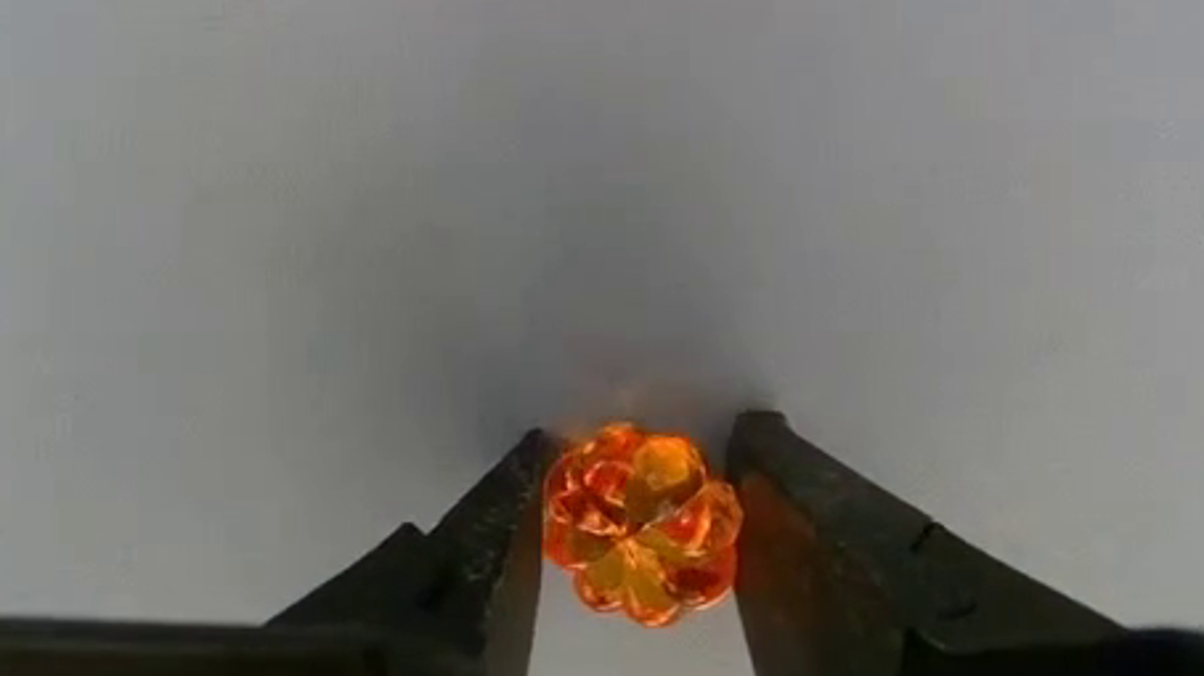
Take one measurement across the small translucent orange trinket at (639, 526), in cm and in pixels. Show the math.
Real size ≈ 2.1 cm
Opposite edges: (617, 609), (665, 435)
Apparent size = √((665 − 617)² + (609 − 435)²) = 180 px
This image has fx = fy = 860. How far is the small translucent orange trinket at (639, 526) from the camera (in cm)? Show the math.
Distance from the camera = focal length × real size / apparent size = 860 × 2.1 / 180 = 10.0 cm
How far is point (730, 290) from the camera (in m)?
0.10
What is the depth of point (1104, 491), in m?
0.11
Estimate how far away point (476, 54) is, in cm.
9.0
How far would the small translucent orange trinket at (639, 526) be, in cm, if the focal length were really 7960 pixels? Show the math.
Distance from the camera = focal length × real size / apparent size = 7960 × 2.1 / 180 = 92.9 cm
